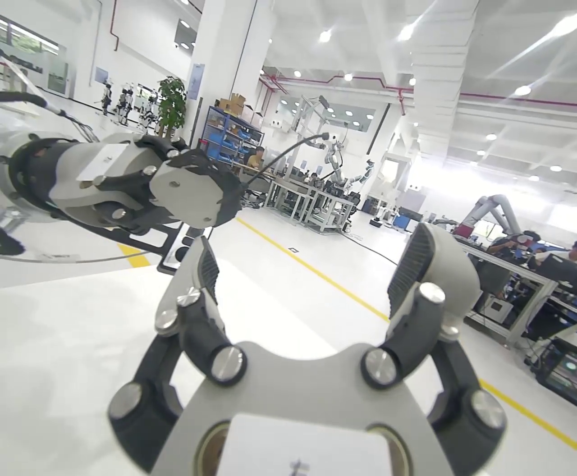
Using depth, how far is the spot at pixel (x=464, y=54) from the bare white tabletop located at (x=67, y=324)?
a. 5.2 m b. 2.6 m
a
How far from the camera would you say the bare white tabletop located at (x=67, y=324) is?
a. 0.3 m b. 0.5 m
a
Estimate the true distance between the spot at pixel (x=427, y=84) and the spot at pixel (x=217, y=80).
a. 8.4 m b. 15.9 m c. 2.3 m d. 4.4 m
d
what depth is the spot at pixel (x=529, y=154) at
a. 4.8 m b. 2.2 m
a
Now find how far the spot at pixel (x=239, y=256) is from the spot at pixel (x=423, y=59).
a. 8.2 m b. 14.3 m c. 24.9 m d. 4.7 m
d
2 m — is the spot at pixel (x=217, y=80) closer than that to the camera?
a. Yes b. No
b
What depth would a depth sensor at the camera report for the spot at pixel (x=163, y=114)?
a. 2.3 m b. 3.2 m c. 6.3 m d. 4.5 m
d
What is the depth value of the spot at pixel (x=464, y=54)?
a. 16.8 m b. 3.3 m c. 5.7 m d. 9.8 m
b
